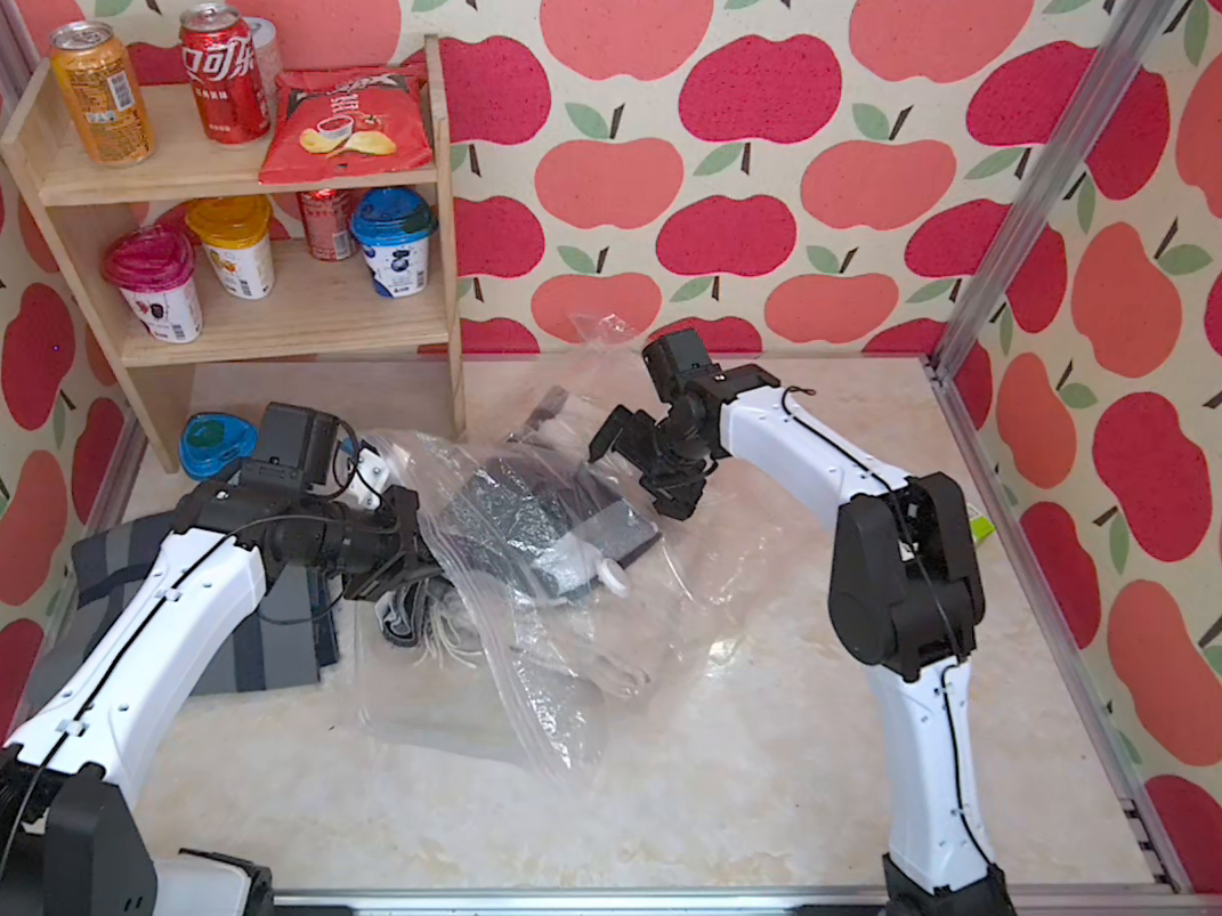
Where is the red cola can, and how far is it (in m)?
(219, 45), 0.751 m
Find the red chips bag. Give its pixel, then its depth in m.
(370, 120), 0.786 m
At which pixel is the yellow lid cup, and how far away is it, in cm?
(233, 230), 92.7 cm
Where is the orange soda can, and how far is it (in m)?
(107, 110), 0.752 m
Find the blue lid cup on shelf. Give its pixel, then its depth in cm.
(393, 228), 94.3 cm
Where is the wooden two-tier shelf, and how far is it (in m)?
(184, 259), 0.896 m
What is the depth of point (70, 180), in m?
0.787
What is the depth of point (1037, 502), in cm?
106.5
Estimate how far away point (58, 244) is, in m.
0.817
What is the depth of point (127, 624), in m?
0.501
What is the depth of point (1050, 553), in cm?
107.2
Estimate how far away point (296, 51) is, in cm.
92.8
